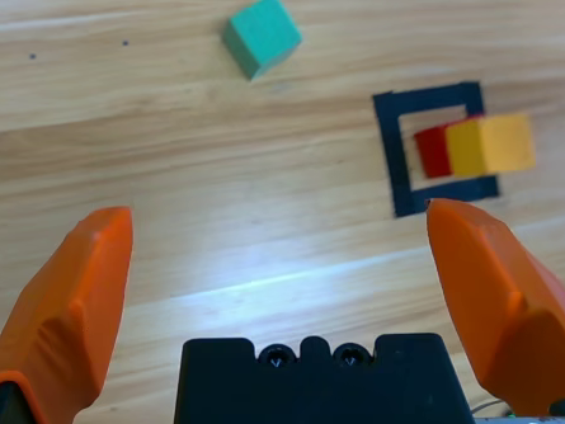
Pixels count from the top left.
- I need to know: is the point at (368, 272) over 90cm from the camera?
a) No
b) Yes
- a
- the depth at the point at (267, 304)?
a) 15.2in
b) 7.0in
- a
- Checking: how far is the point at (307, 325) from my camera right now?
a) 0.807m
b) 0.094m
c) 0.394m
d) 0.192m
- c
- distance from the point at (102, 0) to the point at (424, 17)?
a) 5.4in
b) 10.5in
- b
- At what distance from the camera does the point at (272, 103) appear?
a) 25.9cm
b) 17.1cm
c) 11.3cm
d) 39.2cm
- d
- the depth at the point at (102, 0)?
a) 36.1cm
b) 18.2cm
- a
